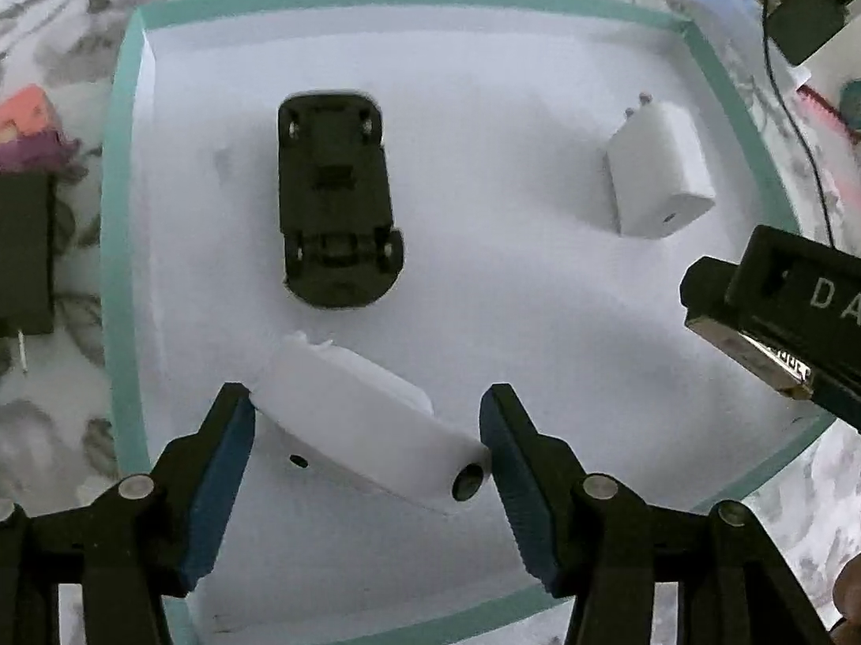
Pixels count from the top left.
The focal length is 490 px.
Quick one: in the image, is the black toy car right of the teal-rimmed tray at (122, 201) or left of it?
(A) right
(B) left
A

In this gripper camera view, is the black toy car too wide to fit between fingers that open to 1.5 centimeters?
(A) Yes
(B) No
A

